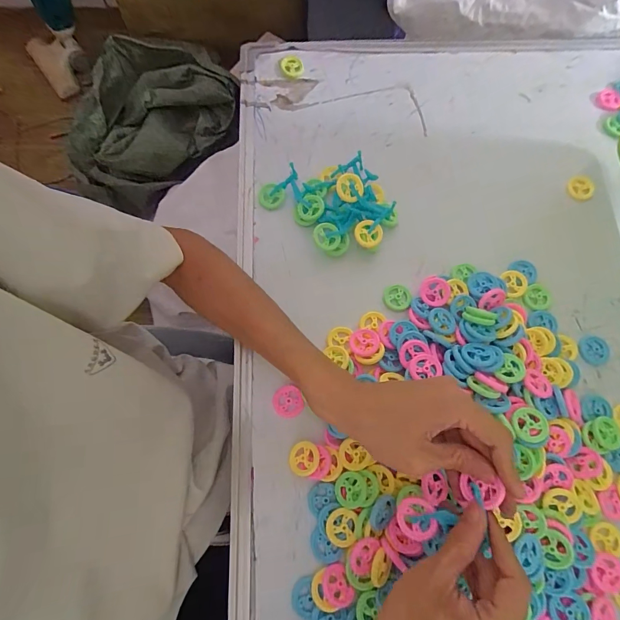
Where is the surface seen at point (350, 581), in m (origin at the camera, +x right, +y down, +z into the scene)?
(0.034, 0.227, 0.310)

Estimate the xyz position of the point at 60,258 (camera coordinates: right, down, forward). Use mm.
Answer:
(-170, -35, 261)

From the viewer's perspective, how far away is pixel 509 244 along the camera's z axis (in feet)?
1.714

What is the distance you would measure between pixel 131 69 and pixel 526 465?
1190 mm

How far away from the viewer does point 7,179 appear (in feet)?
0.811

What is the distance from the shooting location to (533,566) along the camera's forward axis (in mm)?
292

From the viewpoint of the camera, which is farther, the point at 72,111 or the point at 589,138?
the point at 72,111

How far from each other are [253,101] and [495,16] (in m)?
0.376

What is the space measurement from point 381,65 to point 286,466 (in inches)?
20.20

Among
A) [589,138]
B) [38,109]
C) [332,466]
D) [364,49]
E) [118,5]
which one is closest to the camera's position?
[332,466]

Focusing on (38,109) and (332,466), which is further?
(38,109)

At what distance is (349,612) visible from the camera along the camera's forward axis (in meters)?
0.306

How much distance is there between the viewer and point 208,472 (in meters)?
0.401

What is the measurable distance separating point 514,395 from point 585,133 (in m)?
0.363

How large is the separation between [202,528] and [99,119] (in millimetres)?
909

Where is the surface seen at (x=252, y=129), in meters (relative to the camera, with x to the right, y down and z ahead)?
(-0.071, -0.225, 0.472)

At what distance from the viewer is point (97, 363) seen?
288 millimetres

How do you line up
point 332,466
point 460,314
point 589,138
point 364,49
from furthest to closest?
point 364,49 > point 589,138 > point 460,314 > point 332,466

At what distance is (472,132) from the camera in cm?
47.2

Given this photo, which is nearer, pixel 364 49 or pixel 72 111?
pixel 364 49

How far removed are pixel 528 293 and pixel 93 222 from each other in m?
0.410

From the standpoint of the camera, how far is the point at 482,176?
1.571 ft

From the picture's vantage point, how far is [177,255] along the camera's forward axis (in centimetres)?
34.0
